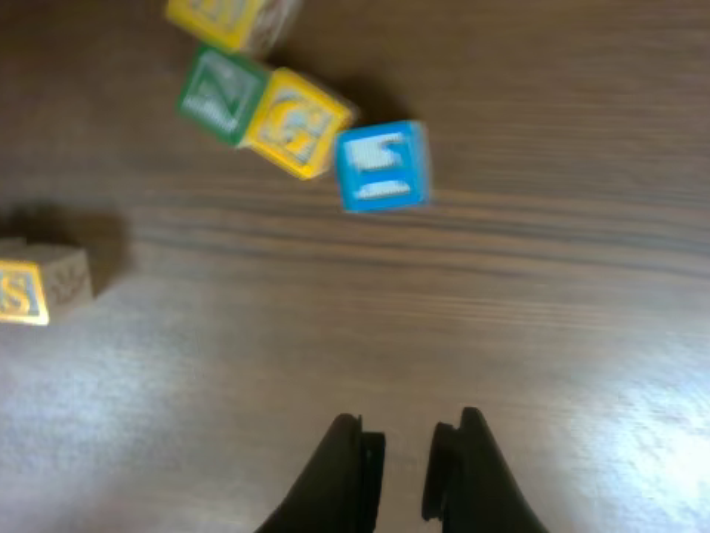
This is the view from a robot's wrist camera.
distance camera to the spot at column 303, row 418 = 26.0 cm
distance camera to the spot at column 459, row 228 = 21.2 cm
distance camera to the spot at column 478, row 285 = 21.8 cm
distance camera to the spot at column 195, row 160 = 22.7 cm
